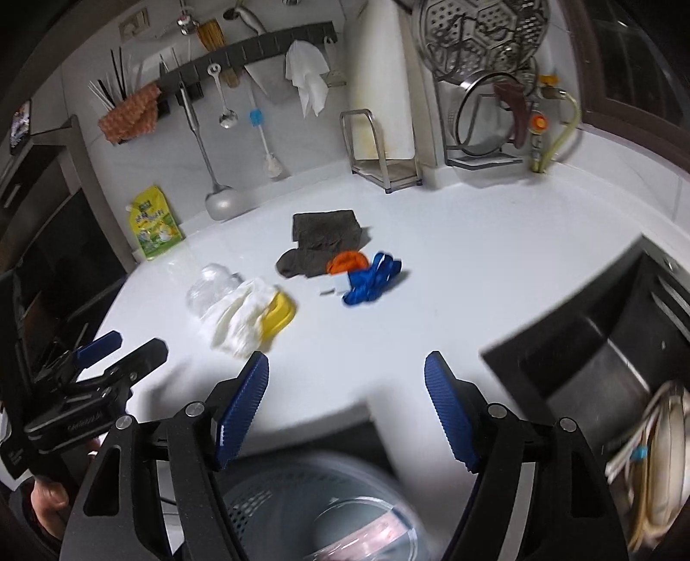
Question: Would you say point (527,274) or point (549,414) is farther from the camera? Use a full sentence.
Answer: Measured from the camera, the farther of point (527,274) and point (549,414) is point (527,274).

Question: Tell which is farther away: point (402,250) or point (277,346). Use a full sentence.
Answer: For point (402,250) versus point (277,346), the deeper object is point (402,250).

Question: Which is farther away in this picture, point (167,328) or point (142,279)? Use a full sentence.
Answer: Measured from the camera, the farther of point (167,328) and point (142,279) is point (142,279).

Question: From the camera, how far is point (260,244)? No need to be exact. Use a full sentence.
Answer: Measured from the camera, point (260,244) is 44 cm away.

